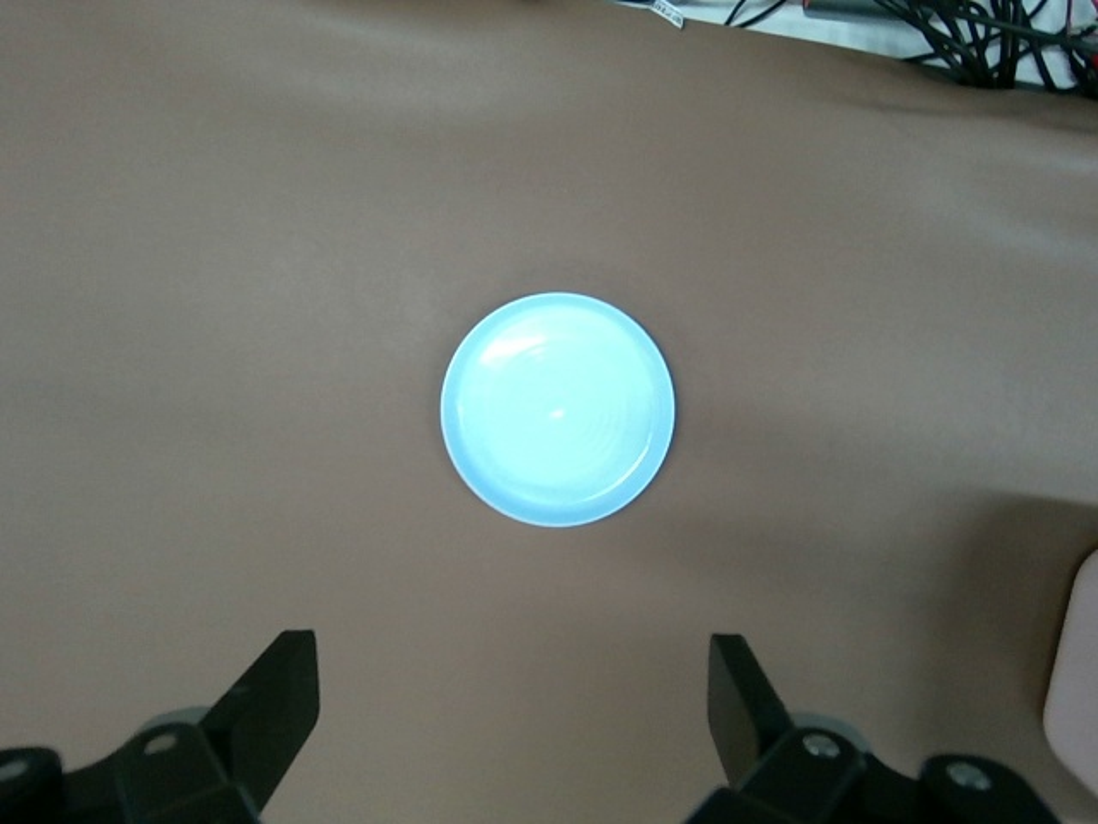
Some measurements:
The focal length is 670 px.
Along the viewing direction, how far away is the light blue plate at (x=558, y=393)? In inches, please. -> 21.2
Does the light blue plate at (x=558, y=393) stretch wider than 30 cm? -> No.
